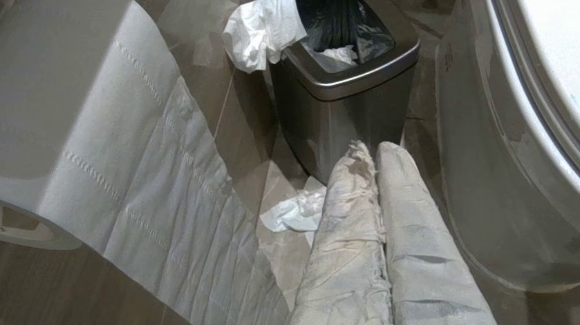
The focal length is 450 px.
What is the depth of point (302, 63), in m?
0.604
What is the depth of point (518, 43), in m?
0.411
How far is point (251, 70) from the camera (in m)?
0.617
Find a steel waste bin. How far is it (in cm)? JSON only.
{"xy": [339, 79], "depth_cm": 58.6}
